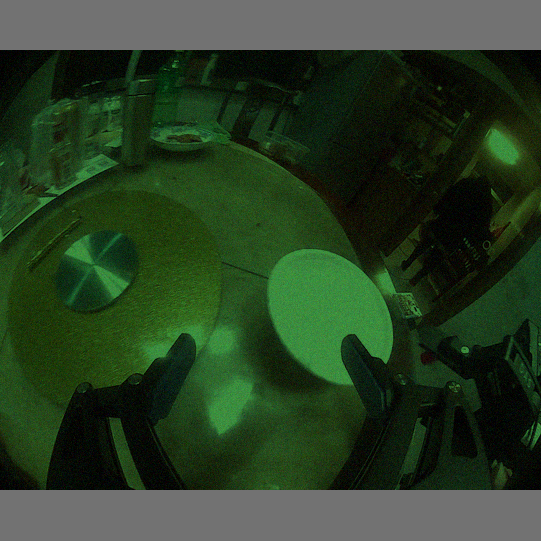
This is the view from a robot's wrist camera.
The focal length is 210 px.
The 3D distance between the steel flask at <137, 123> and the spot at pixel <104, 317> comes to 349 millimeters.
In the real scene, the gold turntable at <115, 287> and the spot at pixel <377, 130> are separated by 1652 millimeters, point to point.
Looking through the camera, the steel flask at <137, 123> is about 247 millimeters away.
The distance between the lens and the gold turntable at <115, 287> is 181 millimeters.
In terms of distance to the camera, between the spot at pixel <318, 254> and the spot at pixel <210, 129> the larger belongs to the spot at pixel <210, 129>.
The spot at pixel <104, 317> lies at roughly 163 millimeters from the camera.
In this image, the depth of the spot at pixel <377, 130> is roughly 1039 millimeters.
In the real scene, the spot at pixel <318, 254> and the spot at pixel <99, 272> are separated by 254 millimeters, point to point.
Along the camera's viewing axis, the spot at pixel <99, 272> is 179 millimeters out.
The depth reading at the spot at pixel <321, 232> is 408 millimeters.
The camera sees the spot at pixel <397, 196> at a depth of 1400 millimeters.
